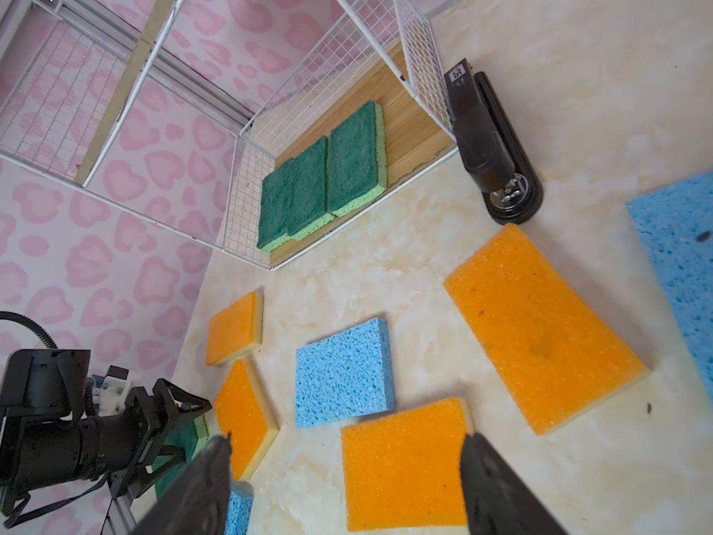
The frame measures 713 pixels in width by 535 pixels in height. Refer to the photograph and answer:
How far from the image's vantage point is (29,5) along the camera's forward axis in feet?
1.740

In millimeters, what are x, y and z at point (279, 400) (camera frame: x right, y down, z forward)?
(-90, 143, 420)

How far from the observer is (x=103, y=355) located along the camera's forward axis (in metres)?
0.641

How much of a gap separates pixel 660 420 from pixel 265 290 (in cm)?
42.8

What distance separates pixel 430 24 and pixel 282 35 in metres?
0.261

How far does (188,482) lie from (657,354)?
0.243 m

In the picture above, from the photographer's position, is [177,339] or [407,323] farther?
[177,339]

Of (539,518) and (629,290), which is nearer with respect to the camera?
(539,518)

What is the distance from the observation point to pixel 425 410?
273mm

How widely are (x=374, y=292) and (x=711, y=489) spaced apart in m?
0.250

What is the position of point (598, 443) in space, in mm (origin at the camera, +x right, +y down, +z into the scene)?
(138, 94, 217)

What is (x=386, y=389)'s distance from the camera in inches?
12.26

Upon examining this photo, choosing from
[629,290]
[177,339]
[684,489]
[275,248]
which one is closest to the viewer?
[684,489]

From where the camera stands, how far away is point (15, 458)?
0.327 metres

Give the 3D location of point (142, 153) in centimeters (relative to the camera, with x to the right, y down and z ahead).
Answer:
(-41.6, -20.7, 67.3)

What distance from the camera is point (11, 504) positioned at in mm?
330

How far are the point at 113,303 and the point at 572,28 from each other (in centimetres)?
76.0

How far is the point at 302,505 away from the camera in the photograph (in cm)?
35.3

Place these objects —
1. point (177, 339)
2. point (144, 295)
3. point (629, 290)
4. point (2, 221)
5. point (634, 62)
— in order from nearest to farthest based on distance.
point (629, 290)
point (634, 62)
point (2, 221)
point (144, 295)
point (177, 339)

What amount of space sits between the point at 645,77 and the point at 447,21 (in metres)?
0.232

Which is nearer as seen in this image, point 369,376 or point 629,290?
point 629,290

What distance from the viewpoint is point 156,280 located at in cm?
69.6

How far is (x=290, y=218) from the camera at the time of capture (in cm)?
44.9
